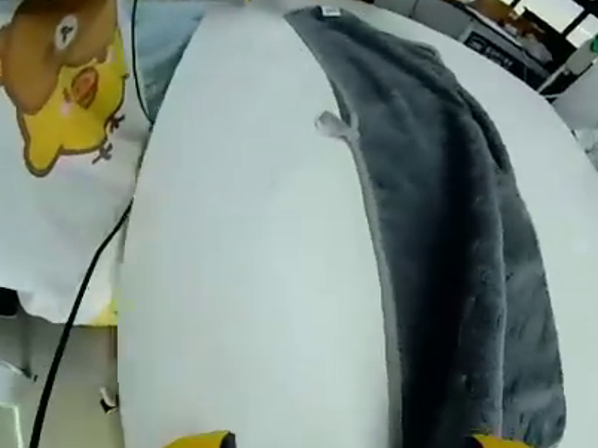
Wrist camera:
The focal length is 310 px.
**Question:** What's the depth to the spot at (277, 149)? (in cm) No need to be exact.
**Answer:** 27 cm

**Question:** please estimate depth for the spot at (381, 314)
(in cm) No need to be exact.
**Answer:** 21 cm

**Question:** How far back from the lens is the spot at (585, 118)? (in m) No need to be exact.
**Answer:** 1.62 m

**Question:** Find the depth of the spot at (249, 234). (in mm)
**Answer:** 218 mm

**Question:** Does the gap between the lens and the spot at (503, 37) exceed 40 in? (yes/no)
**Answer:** yes

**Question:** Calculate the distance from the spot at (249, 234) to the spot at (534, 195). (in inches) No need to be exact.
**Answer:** 17 in

